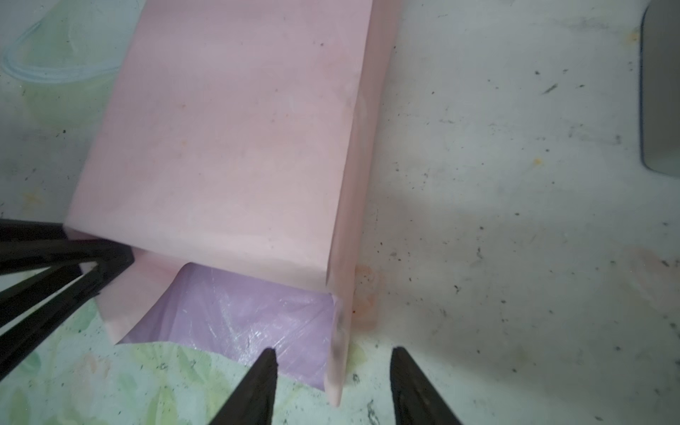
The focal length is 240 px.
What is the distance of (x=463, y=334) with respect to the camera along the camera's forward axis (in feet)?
0.485

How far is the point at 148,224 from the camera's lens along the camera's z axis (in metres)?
0.110

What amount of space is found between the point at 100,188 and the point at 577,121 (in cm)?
28.5

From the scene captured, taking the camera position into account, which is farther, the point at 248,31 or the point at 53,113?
the point at 53,113

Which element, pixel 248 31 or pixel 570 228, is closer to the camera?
pixel 248 31

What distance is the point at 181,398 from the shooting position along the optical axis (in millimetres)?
175

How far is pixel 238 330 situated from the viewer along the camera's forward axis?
175 mm

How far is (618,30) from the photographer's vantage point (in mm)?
162

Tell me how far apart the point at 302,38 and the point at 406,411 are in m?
0.150

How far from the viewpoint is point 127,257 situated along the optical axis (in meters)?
0.139

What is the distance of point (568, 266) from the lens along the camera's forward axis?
5.67 inches

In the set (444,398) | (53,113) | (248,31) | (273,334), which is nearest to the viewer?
(248,31)

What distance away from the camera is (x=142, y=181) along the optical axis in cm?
11.5

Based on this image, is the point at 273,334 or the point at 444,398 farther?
the point at 273,334

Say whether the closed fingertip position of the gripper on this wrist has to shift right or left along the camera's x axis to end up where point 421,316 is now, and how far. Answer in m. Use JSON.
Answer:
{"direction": "right", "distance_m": 0.058}

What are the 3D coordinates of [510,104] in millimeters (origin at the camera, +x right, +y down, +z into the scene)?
(124, -79, 167)

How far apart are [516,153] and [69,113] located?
418 millimetres

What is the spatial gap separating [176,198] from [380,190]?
0.125 meters

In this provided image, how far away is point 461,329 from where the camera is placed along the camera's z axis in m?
0.149

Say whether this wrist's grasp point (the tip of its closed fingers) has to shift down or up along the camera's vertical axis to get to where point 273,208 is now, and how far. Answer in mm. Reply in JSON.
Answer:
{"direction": "up", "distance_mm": 57}

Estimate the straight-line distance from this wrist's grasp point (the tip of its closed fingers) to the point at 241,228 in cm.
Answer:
6.3

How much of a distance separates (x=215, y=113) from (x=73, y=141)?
246mm

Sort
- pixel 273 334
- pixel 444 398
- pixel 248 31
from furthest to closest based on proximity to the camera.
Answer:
pixel 273 334, pixel 444 398, pixel 248 31

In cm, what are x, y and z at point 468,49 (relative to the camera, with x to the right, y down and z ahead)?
(10.2, -12.5, 18.0)

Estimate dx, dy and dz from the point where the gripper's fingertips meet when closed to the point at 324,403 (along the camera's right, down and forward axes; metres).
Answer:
(-0.005, 0.059, 0.061)

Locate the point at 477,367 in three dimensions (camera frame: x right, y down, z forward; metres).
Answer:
(0.087, 0.080, 0.144)
